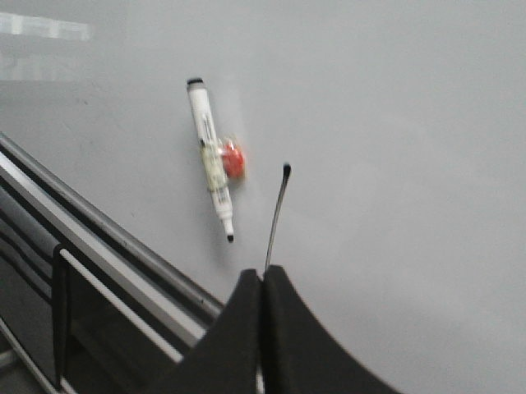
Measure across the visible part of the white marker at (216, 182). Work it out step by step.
Real span ≈ 13.3 cm
Edges: (194, 79), (230, 241)
Span in the image = sqrt((230 - 194)^2 + (241 - 79)^2) = 166 px
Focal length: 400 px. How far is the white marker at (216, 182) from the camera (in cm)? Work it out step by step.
Depth = focal length * real span / span in the image = 400 * 13.3 / 166 = 32.0 cm
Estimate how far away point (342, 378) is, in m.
0.064
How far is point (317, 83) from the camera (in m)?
0.271
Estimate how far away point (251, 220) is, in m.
0.333
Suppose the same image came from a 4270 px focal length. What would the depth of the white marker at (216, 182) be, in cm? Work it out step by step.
Depth = focal length * real span / span in the image = 4270 * 13.3 / 166 = 342.1 cm
